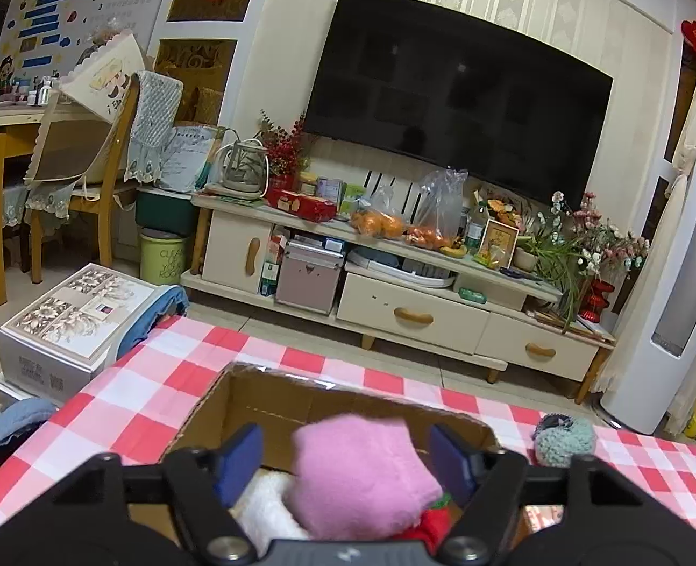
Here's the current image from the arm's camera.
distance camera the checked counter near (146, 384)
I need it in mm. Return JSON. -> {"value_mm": 355}
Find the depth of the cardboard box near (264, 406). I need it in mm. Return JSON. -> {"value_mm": 278}
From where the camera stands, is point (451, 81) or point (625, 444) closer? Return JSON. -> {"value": "point (625, 444)"}
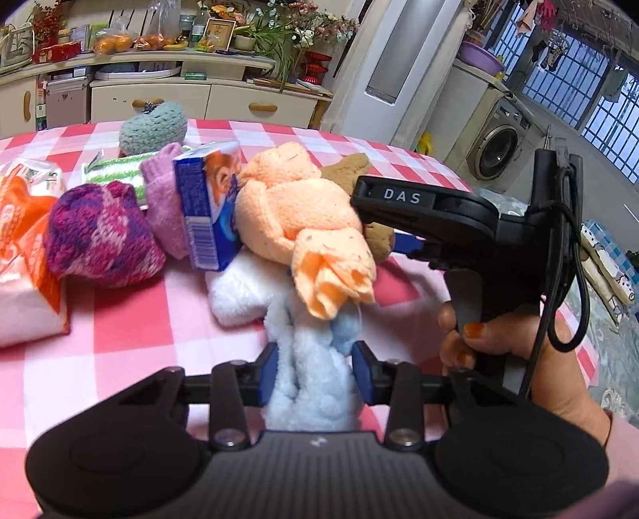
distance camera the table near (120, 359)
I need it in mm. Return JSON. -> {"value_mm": 133}
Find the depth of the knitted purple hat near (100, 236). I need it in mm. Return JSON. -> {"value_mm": 123}
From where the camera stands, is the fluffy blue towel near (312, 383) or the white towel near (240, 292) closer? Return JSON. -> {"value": "fluffy blue towel"}
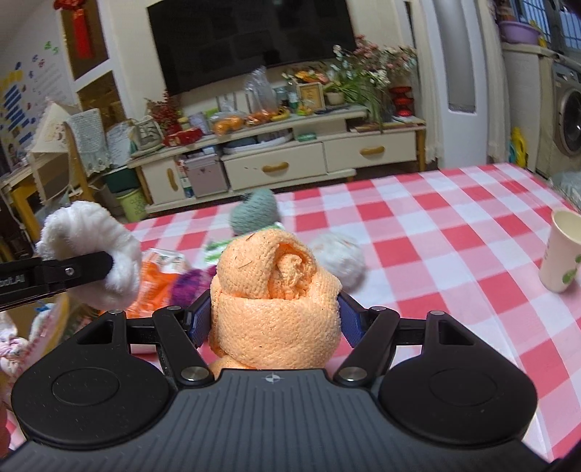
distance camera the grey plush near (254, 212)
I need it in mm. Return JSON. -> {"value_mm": 377}
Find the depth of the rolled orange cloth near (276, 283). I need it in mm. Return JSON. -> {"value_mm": 113}
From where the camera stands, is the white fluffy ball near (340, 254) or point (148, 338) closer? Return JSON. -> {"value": "point (148, 338)"}
